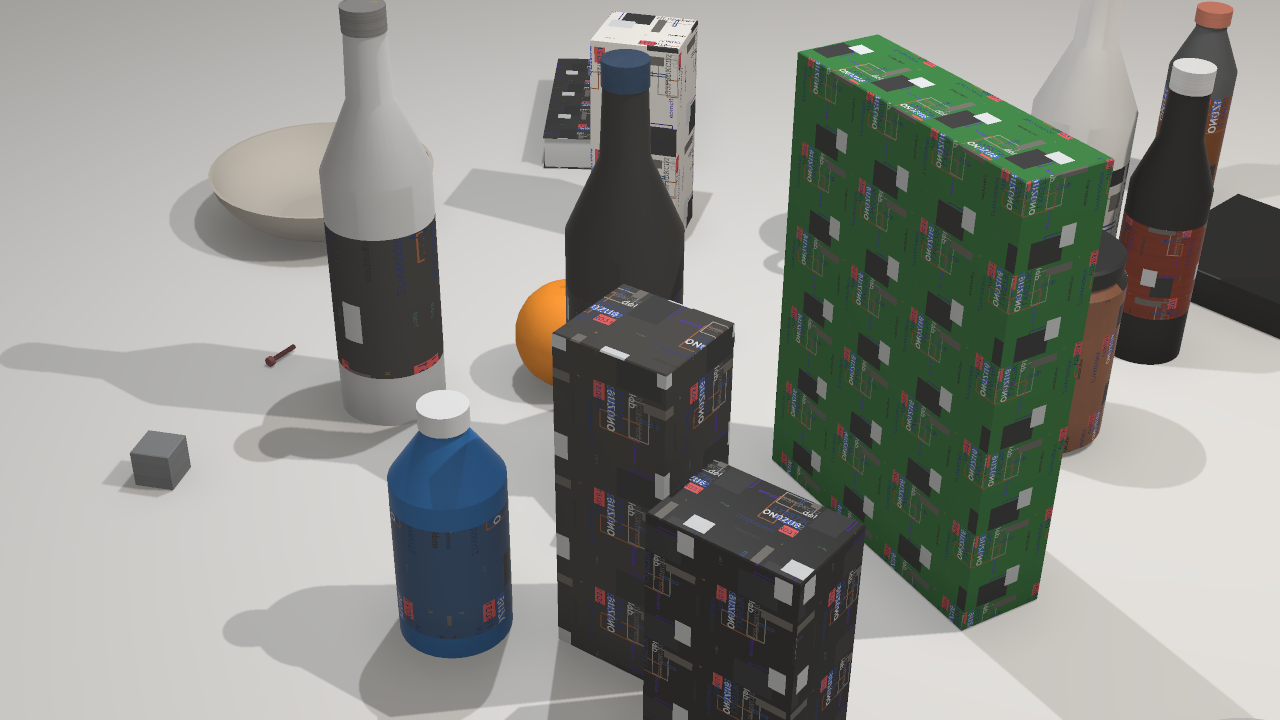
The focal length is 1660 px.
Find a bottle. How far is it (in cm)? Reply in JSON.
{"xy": [380, 236], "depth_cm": 111.0}
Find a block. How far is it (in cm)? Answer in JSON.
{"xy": [160, 460], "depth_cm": 111.1}
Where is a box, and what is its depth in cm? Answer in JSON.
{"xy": [933, 317], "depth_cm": 95.0}
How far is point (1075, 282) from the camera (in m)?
0.91
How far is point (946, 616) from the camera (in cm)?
101.9
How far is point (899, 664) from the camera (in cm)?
98.5
